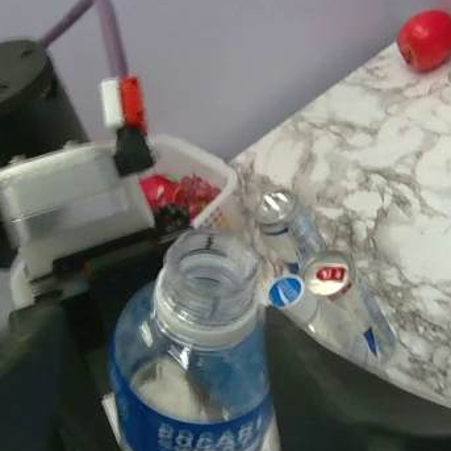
For a person facing the camera, which one is on their right, the bottle seen at (312, 312) or the label seen at (168, 445)?
Answer: the label
Pulled directly away from the camera, would the bottle seen at (312, 312) lead the way ahead of the label seen at (168, 445)?
Answer: yes
If you listed the objects in the order a Hebrew reader scans a line, which comes first, the bottle seen at (312, 312) or the label seen at (168, 445)?
Answer: the bottle
